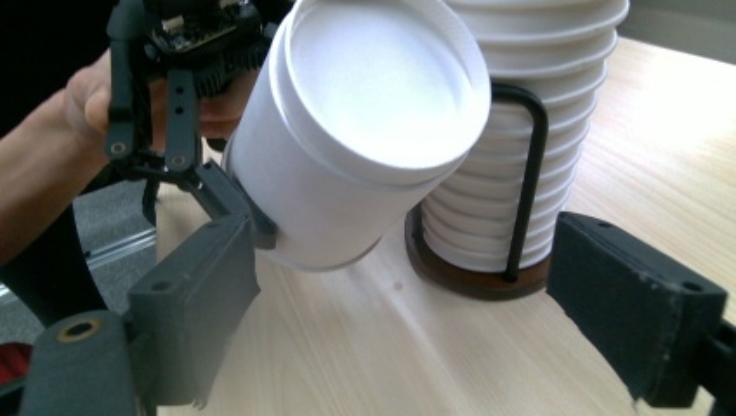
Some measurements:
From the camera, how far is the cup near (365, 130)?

3.9 in.

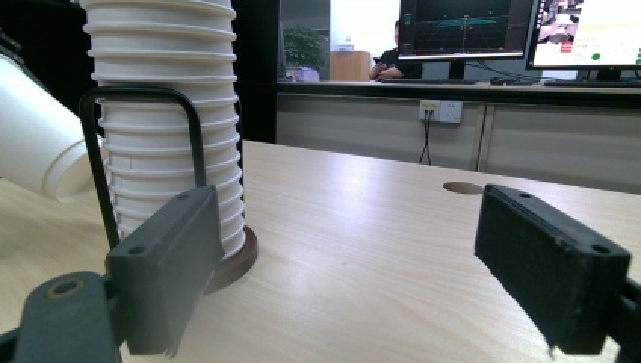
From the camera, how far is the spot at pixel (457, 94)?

50.7 in.

